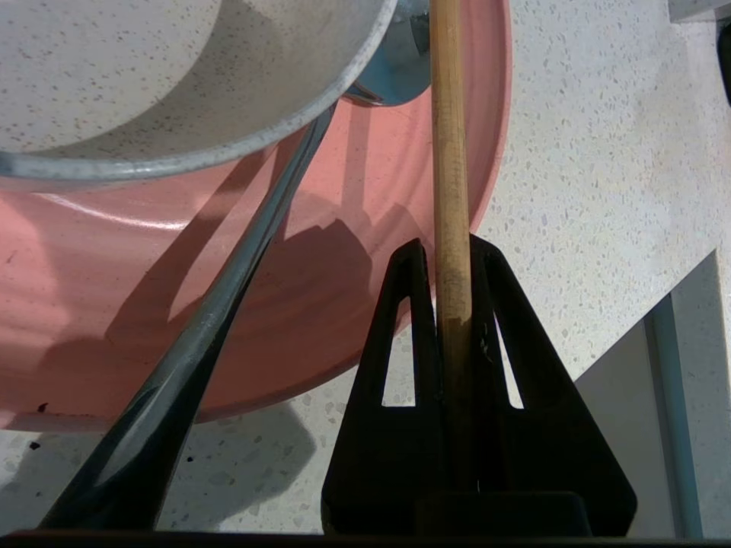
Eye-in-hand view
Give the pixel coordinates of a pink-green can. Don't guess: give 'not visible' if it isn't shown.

not visible

